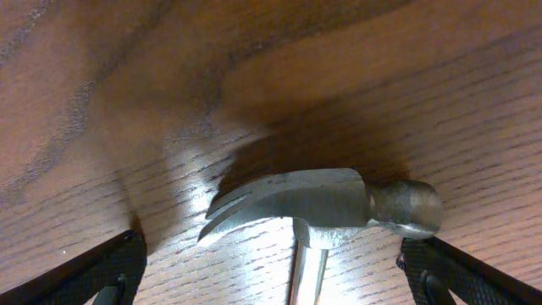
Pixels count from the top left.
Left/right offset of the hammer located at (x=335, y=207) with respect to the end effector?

0.018 meters to the right

